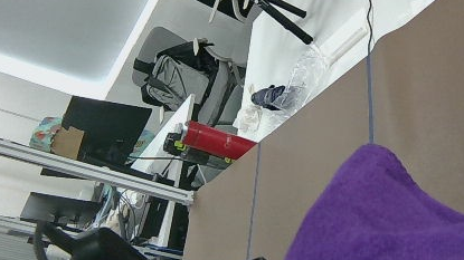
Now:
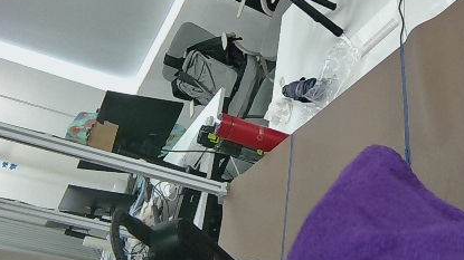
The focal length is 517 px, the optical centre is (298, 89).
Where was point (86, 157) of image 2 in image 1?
[49, 165]
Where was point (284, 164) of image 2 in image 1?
[251, 173]
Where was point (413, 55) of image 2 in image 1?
[379, 64]
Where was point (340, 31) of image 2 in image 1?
[309, 39]
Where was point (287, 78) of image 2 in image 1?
[257, 86]
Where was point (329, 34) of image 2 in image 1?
[298, 41]
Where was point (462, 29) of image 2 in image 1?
[427, 40]
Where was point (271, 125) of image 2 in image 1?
[239, 133]
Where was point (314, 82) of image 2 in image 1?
[283, 89]
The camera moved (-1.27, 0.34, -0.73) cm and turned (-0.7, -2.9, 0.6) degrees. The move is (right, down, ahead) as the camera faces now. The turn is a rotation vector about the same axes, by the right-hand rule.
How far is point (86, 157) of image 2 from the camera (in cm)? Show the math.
Match in image 1: (49, 165)
Lens distortion: small
With the camera's turn undone = (49, 165) rotated by (0.7, 2.9, -0.6) degrees = (82, 159)
Parallax in x = 82 - 86 = -4 px, too small to triangulate
Depth ~ 132.4 cm
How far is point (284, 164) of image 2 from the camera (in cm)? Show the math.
Match in image 1: (251, 173)
Lens distortion: small
With the camera's turn undone = (251, 173) rotated by (0.7, 2.9, -0.6) degrees = (278, 167)
Parallax in x = 278 - 284 = -6 px, too small to triangulate
Depth ~ 118.8 cm
